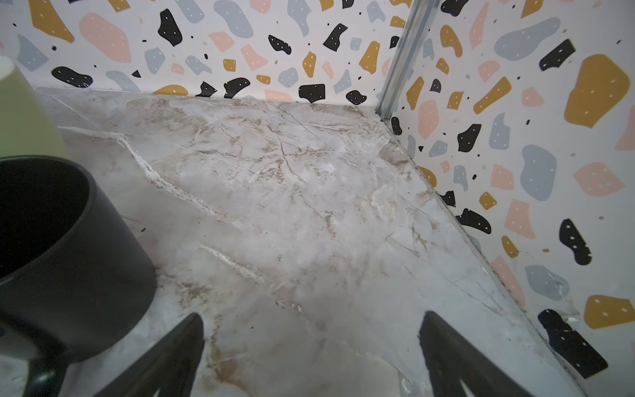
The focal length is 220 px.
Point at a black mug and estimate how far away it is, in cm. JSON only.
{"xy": [78, 276], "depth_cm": 11.6}
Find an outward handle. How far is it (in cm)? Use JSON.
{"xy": [47, 368], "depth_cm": 13.4}
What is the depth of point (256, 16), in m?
0.357
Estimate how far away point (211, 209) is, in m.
0.238
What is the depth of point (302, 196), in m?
0.272
